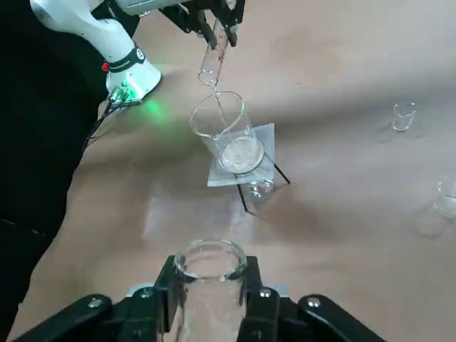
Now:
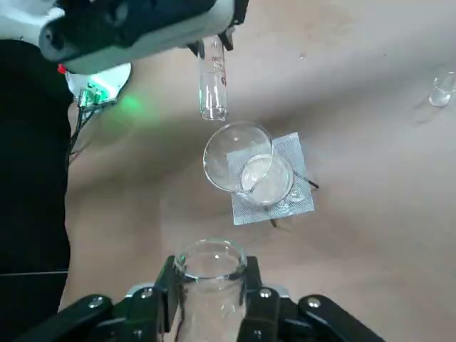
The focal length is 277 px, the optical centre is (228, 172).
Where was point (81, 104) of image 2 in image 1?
[112, 97]
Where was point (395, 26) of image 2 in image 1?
[375, 70]
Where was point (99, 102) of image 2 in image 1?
[126, 100]
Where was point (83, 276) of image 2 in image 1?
[69, 238]
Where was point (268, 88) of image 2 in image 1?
[265, 105]
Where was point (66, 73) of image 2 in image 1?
[108, 72]
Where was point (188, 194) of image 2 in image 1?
[179, 179]
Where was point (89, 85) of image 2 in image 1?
[122, 84]
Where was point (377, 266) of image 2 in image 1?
[327, 253]
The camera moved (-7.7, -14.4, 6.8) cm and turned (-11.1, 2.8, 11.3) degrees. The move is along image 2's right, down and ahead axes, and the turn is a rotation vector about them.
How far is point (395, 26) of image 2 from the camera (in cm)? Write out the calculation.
Match in image 1: (375, 70)
Lens distortion: small
With the camera's turn undone = (375, 70) rotated by (11.1, -2.8, -11.3) degrees = (343, -22)
Disparity in x = 343 - 395 = -52 px
Pixels from centre = 343 - 228 = 115 px
Depth = (focal length × move right - pixels from centre × move ahead) / disparity = (277 × (-7.7) - 115 × 6.8) / (-52) = (-2132.9 - 782) / (-52) = -2914.9 / (-52) = 56.1 cm
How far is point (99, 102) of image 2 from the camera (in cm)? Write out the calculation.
Match in image 1: (126, 100)
Lens distortion: small
With the camera's turn undone = (126, 100) rotated by (11.1, -2.8, -11.3) degrees = (84, 63)
Disparity in y = 63 - 102 = -39 px
Pixels from centre = 63 - 172 = -109 px
Depth = (focal length × move down - pixels from centre × move ahead) / disparity = (277 × (-14.4) - (-109) × 6.8) / (-39) = (-3988.8 - (-741.2)) / (-39) = -3247.6 / (-39) = 83.3 cm
